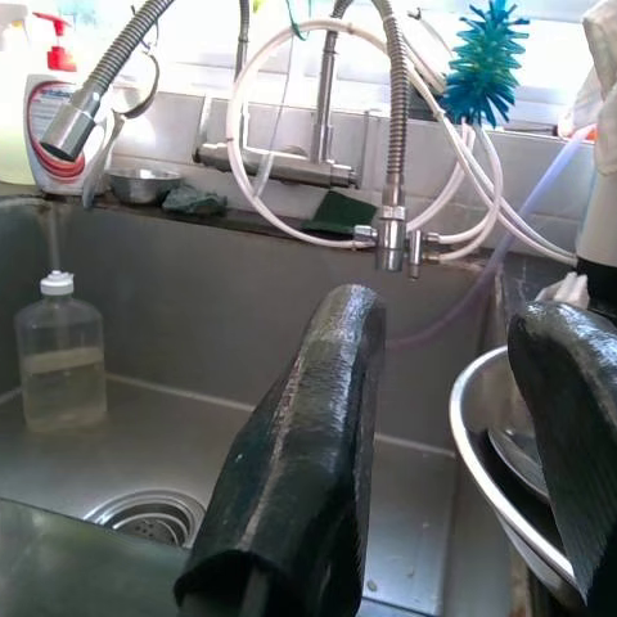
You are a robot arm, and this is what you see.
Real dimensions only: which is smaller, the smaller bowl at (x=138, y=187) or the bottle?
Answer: smaller bowl
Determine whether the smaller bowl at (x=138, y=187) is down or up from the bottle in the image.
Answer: up
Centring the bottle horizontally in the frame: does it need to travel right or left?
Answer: right
